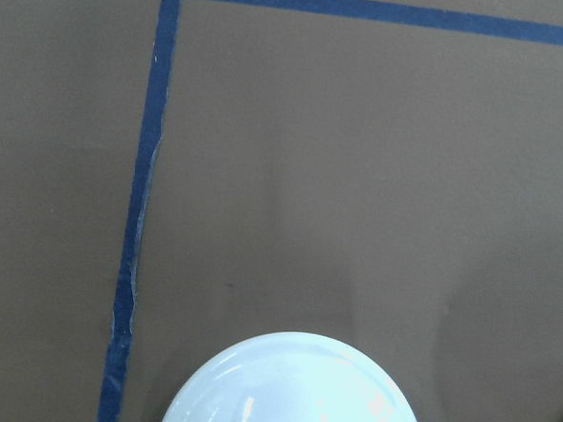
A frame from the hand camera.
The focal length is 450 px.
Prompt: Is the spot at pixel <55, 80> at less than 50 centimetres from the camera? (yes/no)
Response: Yes

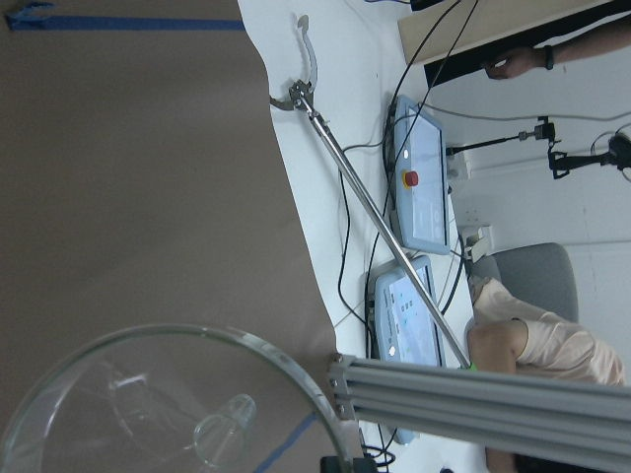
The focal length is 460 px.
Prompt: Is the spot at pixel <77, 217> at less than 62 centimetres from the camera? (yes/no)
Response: Yes

